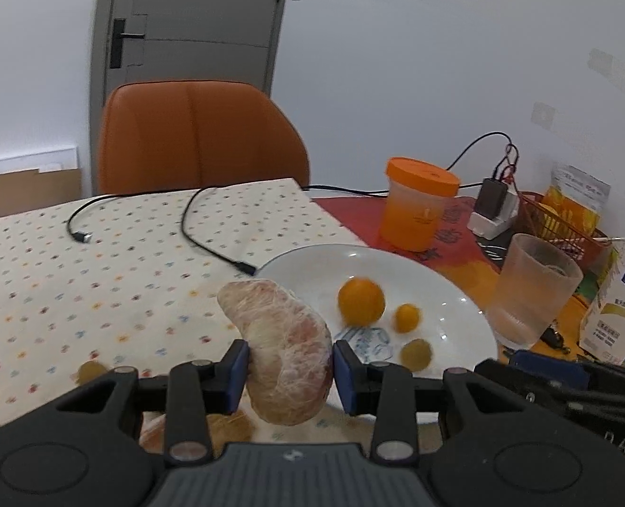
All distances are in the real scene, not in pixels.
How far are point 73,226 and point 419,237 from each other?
0.437 metres

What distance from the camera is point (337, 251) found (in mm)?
335

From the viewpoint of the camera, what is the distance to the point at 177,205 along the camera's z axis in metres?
0.442

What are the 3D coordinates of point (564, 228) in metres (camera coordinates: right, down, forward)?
(0.448, -0.048, 0.508)

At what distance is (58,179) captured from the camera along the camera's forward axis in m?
1.202

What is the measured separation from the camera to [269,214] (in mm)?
465

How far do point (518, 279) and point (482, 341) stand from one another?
77 millimetres

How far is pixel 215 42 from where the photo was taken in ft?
4.448

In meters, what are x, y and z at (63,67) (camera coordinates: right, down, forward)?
(-1.027, -0.801, 1.049)

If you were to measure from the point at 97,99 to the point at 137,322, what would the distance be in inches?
55.95

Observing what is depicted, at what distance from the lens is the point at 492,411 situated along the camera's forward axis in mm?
78

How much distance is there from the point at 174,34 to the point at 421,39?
3.438 feet

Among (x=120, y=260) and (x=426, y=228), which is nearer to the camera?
(x=120, y=260)

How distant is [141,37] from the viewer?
45.87 inches

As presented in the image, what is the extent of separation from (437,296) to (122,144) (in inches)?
18.87

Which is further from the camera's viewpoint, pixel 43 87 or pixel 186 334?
pixel 43 87

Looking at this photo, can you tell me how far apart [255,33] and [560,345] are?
5.541ft

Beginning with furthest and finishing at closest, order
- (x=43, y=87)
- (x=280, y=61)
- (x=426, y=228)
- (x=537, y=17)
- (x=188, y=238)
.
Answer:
(x=280, y=61) → (x=43, y=87) → (x=537, y=17) → (x=426, y=228) → (x=188, y=238)

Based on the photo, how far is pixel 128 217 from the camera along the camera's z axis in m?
0.390

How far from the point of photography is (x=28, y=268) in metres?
0.269

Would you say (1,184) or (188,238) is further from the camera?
(1,184)

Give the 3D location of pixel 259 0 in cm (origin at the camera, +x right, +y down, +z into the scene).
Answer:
(-22.8, -120.1, 133.5)

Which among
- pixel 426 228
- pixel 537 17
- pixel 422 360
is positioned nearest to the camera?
pixel 422 360
